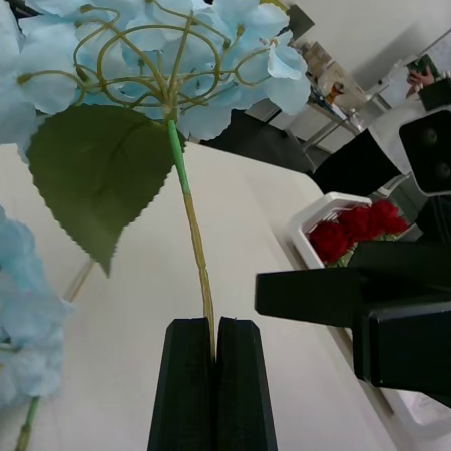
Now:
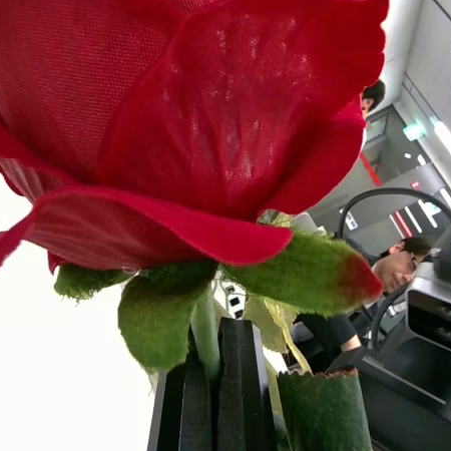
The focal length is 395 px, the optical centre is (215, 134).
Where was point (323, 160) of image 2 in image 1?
out of view
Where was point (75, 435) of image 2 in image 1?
[303, 395]
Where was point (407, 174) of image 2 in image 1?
out of view
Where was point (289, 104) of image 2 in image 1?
out of view
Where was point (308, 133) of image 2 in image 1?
out of view
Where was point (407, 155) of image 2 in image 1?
out of view
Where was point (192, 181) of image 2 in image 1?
out of view
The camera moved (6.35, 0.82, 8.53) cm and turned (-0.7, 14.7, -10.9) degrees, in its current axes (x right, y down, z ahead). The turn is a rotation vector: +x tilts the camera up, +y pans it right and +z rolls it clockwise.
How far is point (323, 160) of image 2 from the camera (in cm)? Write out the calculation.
Match in image 1: out of view, so can't triangulate
Depth ~ 8.4 cm
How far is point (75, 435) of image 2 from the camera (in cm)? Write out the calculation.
Match in image 1: (303, 395)
Lens distortion: too large to triangulate
Depth ~ 39.0 cm
